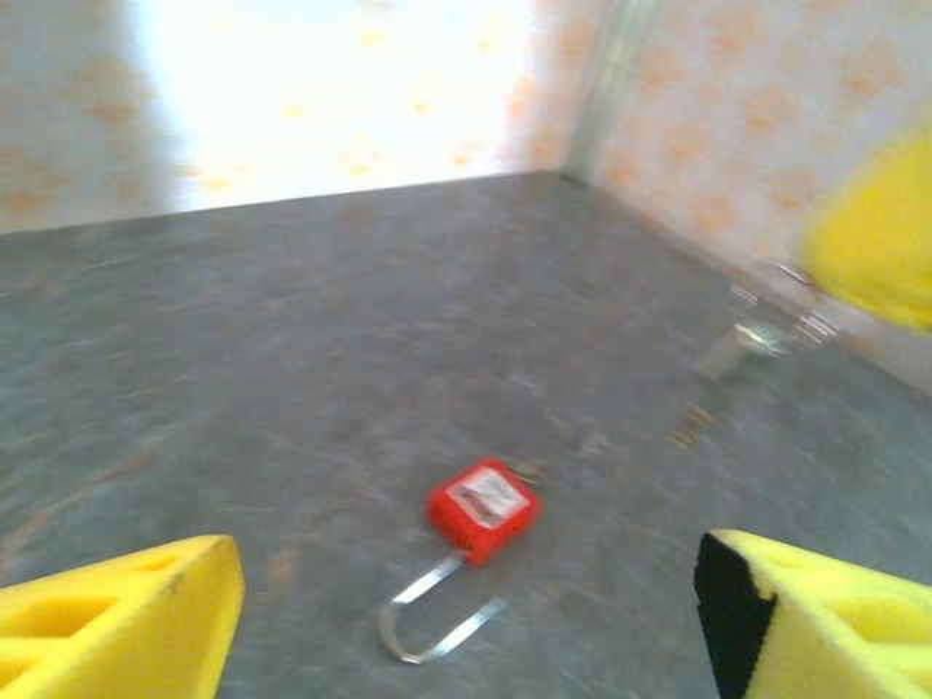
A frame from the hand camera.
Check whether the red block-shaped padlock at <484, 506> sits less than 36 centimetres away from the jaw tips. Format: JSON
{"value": true}

